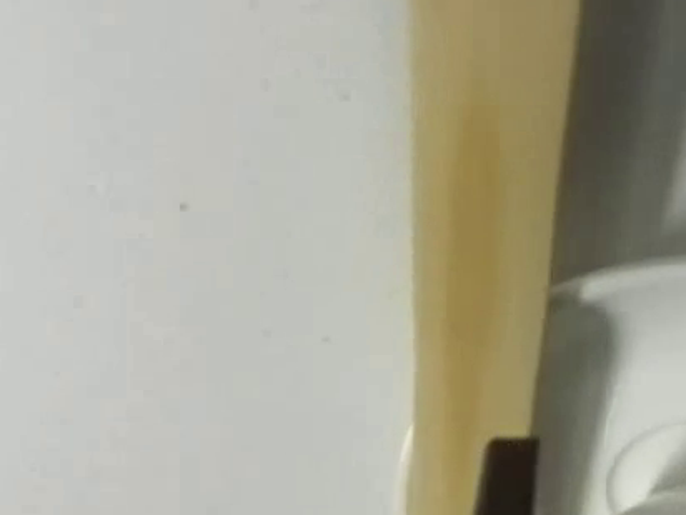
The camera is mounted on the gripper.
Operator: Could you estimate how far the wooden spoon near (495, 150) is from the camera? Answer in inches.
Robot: 7.2 inches
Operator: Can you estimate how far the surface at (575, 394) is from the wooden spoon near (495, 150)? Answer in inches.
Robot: 2.7 inches
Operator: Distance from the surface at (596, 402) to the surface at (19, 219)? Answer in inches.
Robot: 4.5 inches
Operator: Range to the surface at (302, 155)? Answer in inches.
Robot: 9.0 inches
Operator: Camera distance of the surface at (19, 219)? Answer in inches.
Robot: 9.8 inches
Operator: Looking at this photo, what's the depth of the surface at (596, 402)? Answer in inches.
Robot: 9.1 inches
